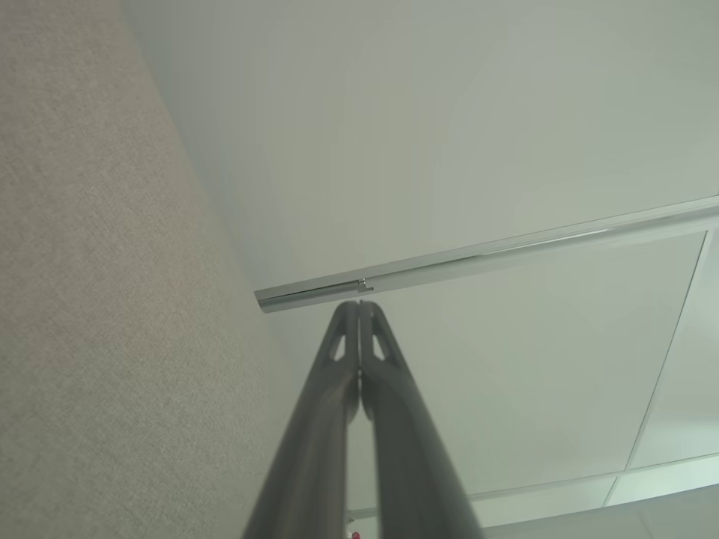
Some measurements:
As far as I can tell, the spot at (541, 95) is 61.5 cm from the camera.
The depth offset of the spot at (383, 167) relative to the spot at (92, 382) is 47.3 cm.
The spot at (541, 95) and the spot at (294, 213) sit about 47.3 cm from each other.
